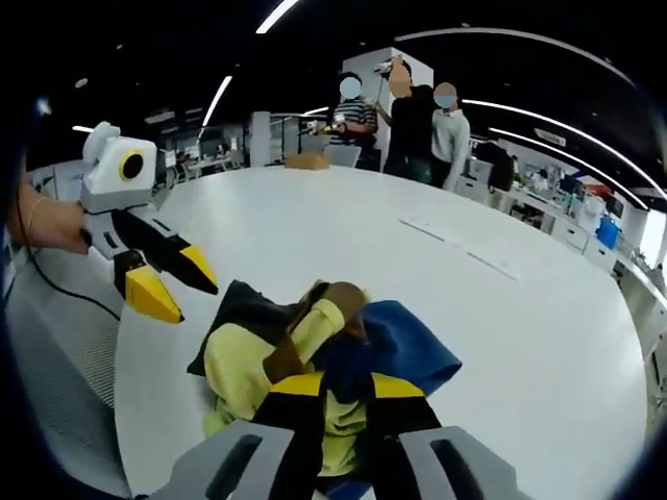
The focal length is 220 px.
From the viewpoint of this photo, the white table at (417, 271) is thirty-one centimetres away.
The range from the camera to pixel (276, 121) is four hundred fifty-eight centimetres.
The range from the camera to pixel (493, 221) is sixty-one centimetres.
The range from the camera to pixel (399, 399) is eight centimetres.
Subtracting the depth of pixel (465, 411) from that of pixel (475, 130) gives three hundred eighty-five centimetres.
Pixel (338, 358) sits thirteen centimetres from the camera.
The distance from the camera to pixel (412, 160) is one hundred twenty-seven centimetres.
